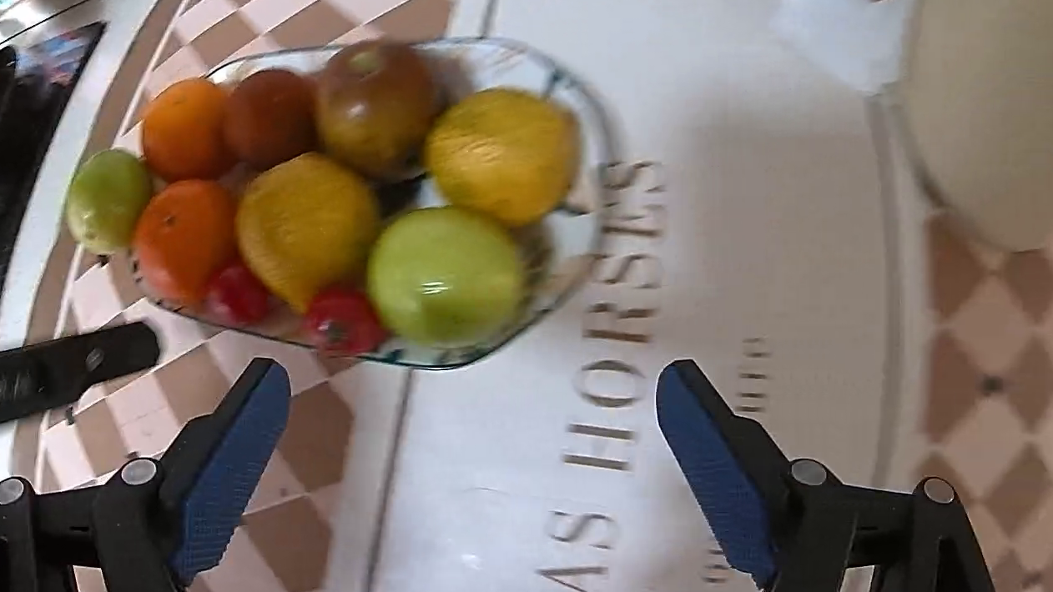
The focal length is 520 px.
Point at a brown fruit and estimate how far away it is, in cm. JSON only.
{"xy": [380, 100], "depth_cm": 20.2}
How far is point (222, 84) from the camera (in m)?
0.287
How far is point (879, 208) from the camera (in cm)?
19.5
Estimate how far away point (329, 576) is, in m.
0.198
